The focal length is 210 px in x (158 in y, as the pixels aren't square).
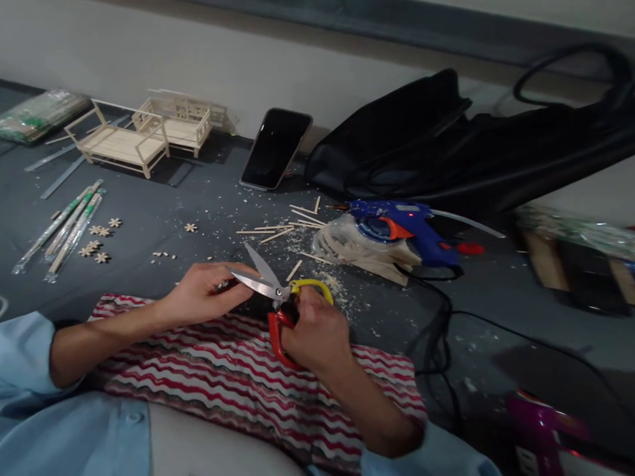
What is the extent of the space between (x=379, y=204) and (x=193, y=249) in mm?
263

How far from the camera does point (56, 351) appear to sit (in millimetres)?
123

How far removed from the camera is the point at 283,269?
34.9 cm

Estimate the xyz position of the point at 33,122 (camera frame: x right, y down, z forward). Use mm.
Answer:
(-530, -314, 224)

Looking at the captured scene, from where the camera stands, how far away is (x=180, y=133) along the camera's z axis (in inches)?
13.85

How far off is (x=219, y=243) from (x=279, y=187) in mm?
207

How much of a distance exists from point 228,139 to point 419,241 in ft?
1.482

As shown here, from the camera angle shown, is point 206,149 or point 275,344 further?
point 206,149

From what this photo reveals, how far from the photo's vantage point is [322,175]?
452 millimetres

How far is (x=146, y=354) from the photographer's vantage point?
0.652ft

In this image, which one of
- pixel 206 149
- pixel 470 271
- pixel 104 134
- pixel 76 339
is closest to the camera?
pixel 76 339

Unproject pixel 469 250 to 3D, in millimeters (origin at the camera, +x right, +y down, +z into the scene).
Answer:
(251, 31, 546)

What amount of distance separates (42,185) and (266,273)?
45.3cm

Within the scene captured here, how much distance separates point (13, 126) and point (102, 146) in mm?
201

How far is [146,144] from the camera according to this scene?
0.298 meters

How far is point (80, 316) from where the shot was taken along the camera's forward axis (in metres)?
0.176

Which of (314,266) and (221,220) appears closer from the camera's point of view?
(221,220)

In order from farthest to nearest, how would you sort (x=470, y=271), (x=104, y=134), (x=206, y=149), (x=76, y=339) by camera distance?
(x=470, y=271) > (x=206, y=149) > (x=104, y=134) > (x=76, y=339)

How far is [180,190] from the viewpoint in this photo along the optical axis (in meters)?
0.337

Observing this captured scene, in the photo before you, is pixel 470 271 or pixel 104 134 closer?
pixel 104 134

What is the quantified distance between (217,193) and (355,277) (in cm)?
30.9

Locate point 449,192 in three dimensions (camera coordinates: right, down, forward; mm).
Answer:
(180, -91, 438)

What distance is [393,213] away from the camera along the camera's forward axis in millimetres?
303
